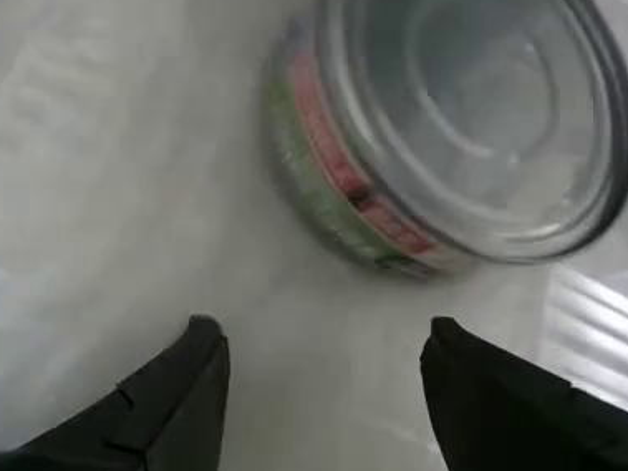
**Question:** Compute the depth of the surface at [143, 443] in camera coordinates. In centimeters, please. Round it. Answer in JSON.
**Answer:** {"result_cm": 6}

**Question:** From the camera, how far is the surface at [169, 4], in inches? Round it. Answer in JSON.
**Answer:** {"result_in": 5}

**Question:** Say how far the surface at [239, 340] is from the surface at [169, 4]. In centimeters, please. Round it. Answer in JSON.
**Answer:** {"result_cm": 8}

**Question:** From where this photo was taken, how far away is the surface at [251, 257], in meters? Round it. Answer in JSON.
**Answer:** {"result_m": 0.12}

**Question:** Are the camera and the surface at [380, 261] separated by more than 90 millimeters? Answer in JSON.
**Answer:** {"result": true}

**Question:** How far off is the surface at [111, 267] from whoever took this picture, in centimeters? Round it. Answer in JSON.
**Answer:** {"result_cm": 10}

